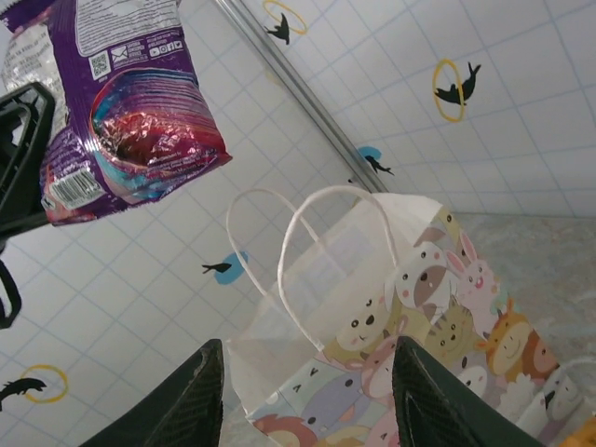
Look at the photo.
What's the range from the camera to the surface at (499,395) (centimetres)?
Roughly 30.2 cm
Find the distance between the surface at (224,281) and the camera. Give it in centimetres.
Roughly 77.7 cm
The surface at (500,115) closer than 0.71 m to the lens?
Yes
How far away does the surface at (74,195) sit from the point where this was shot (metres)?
Roughly 0.207 m
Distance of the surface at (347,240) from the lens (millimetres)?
Roughly 382 mm
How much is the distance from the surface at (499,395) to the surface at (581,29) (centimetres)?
Roughly 36.9 cm
